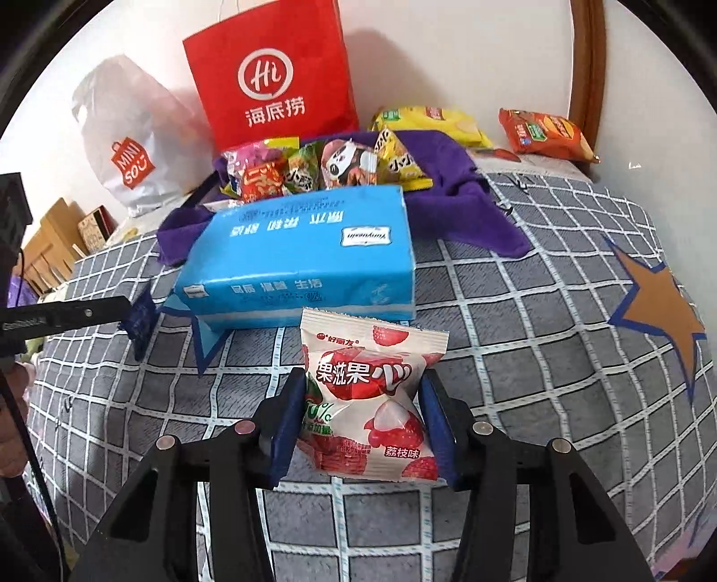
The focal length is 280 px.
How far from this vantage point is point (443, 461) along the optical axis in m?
0.07

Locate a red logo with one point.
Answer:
(130, 148)

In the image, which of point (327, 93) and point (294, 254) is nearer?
point (294, 254)

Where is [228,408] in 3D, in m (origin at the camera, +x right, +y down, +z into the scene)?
(-0.086, 0.066, 0.153)

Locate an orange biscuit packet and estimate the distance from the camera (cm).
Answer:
(545, 134), 32.7 cm

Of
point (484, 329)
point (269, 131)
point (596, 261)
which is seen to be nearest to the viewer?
point (484, 329)

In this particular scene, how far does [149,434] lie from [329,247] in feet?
0.60

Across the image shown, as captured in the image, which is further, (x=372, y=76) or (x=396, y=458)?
(x=372, y=76)

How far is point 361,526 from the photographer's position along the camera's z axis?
0.10 metres

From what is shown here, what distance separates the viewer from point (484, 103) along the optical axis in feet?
1.27

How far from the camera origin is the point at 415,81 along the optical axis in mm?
372

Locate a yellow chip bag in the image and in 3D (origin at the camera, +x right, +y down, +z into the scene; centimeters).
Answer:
(426, 121), at (9.4, -27.6, 34.2)

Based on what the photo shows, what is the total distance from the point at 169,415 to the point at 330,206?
185 millimetres

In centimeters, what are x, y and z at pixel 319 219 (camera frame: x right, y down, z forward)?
(-2.7, -5.2, 16.2)

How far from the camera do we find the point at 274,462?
0.07 m

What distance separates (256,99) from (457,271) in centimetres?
36.9

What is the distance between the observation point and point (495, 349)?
158mm

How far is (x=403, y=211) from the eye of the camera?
0.16 metres

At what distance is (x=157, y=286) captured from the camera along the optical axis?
0.783 ft

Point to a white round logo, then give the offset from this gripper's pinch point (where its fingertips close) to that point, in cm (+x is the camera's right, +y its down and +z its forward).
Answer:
[269,81], offset (-13.3, -35.1, 14.7)

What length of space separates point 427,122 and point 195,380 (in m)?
0.43
